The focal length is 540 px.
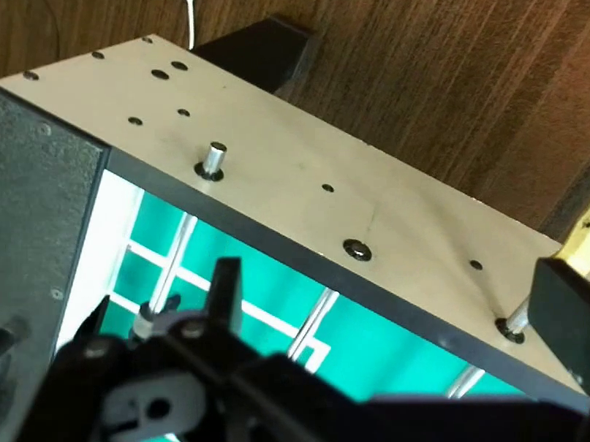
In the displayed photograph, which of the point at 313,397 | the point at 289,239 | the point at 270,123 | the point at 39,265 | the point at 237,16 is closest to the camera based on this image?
the point at 313,397

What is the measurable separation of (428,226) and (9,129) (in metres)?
0.413

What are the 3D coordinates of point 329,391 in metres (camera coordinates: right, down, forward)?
(0.006, 0.029, 0.090)

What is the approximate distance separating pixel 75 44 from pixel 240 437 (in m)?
1.560

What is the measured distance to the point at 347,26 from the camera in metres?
1.218

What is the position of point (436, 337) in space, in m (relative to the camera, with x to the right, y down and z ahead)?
(0.121, 0.099, 0.461)

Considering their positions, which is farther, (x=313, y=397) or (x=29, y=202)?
(x=29, y=202)

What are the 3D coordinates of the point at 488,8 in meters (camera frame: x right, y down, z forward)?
(0.405, -0.448, 1.134)

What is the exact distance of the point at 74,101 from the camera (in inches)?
19.44

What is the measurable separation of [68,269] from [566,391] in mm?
468

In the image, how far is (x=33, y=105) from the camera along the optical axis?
1.522 ft

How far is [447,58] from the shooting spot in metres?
1.197

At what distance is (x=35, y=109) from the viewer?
0.462m

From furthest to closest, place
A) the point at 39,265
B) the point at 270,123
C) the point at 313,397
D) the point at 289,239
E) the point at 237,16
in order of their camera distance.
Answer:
the point at 237,16, the point at 270,123, the point at 39,265, the point at 289,239, the point at 313,397

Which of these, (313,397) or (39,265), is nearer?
(313,397)

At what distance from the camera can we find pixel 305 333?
512 mm

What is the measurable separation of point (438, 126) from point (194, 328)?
1.234 m

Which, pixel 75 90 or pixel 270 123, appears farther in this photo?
pixel 270 123

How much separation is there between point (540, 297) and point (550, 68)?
116.2cm

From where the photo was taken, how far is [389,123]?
1.294m

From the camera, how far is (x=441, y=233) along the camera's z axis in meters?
0.563

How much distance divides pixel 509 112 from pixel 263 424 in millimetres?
1261

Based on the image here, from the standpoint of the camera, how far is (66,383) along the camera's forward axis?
0.096m
